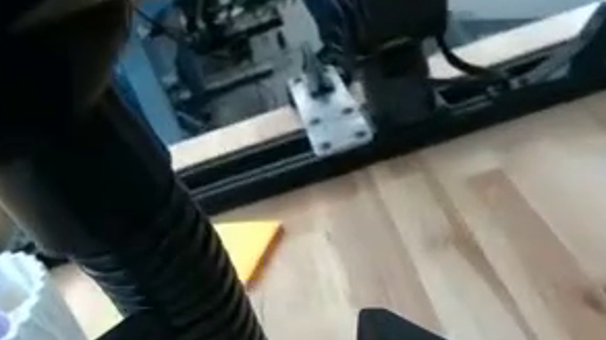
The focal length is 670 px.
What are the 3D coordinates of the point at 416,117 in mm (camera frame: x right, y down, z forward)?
(90, -42, 577)

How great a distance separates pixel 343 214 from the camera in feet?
1.74

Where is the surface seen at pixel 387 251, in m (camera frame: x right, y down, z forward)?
(0.057, 0.057, 0.476)

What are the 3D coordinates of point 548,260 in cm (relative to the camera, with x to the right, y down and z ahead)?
(14.6, 5.5, 42.6)

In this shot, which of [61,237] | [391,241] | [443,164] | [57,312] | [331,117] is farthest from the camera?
[331,117]

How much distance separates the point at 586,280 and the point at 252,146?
32.9 cm

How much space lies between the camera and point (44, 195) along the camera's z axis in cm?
8.6

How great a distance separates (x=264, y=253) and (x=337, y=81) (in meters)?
0.24

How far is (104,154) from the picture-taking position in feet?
0.29

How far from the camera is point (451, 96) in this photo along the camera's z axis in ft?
1.99

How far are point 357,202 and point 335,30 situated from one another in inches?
5.41

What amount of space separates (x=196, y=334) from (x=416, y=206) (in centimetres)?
42.7

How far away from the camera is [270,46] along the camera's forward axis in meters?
3.22

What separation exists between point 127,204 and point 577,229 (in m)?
0.40

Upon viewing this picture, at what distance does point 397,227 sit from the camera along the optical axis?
498 millimetres

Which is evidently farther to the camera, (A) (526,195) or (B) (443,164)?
(B) (443,164)

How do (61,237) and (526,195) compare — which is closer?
(61,237)

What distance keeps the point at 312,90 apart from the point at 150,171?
601 millimetres

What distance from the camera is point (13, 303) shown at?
35.0cm

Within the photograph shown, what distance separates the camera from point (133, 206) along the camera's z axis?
0.301 feet

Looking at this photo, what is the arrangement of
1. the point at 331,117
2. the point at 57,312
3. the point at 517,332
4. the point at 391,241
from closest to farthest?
the point at 57,312
the point at 517,332
the point at 391,241
the point at 331,117

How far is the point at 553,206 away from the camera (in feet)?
1.55
